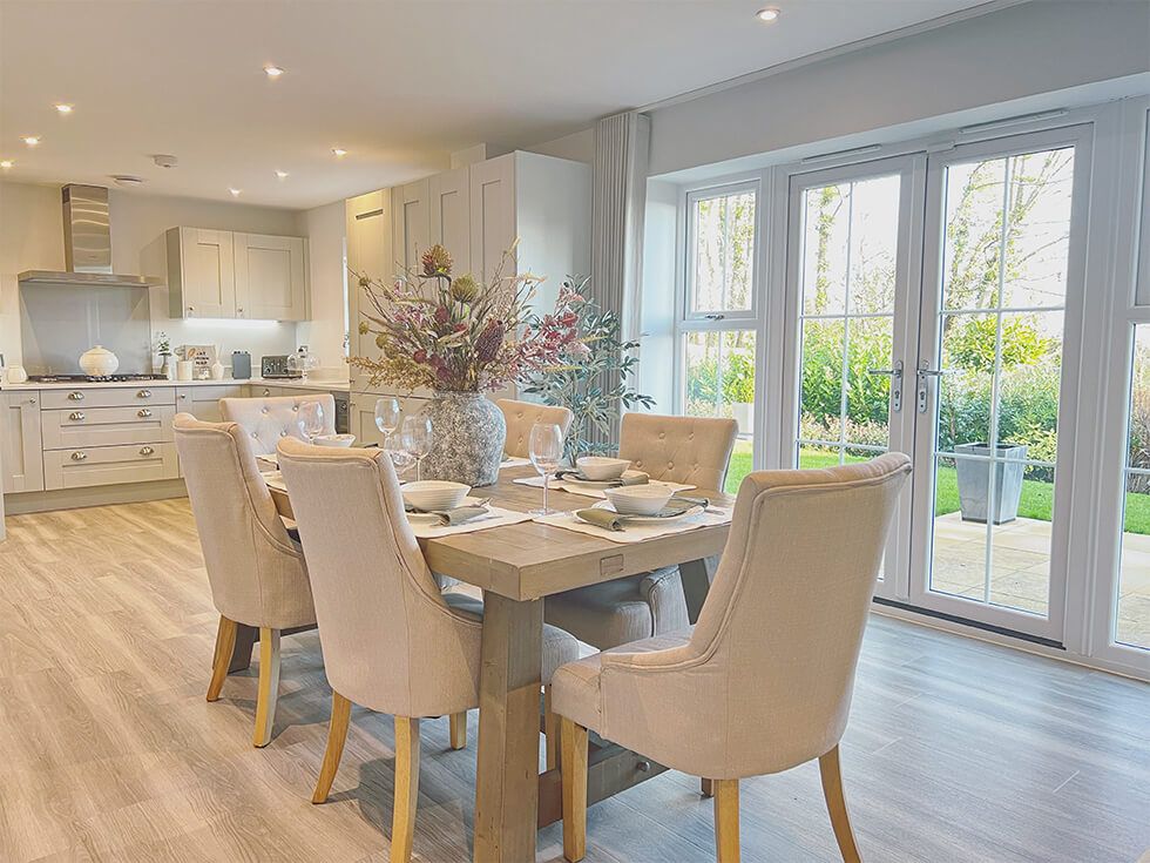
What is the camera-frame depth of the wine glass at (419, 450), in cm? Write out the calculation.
Edges: (415, 414), (419, 480)
Real size parallel to the image plane ≈ 19.4 cm
Apparent size = √((419 − 415)² + (480 − 414)²) = 66 px
Focal length ≈ 840 px
Distance from the camera = focal length × real size ÷ apparent size = 840 × 19.4 ÷ 66 = 246.9 cm
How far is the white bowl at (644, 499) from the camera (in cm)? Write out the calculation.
Edges: (606, 498), (675, 490)
Real size parallel to the image plane ≈ 17.2 cm
Apparent size = √((675 − 606)² + (498 − 490)²) = 69 px
Distance from the camera = focal length × real size ÷ apparent size = 840 × 17.2 ÷ 69 = 209.4 cm
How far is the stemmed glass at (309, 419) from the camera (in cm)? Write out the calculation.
Edges: (311, 401), (311, 442)
Real size parallel to the image plane ≈ 14.6 cm
Apparent size = 442 − 401 = 41 px
Distance from the camera = focal length × real size ÷ apparent size = 840 × 14.6 ÷ 41 = 299.1 cm
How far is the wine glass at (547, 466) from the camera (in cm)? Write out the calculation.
Edges: (545, 421), (545, 514)
Real size parallel to the image plane ≈ 24.4 cm
Apparent size = 514 − 421 = 93 px
Distance from the camera = focal length × real size ÷ apparent size = 840 × 24.4 ÷ 93 = 220.4 cm
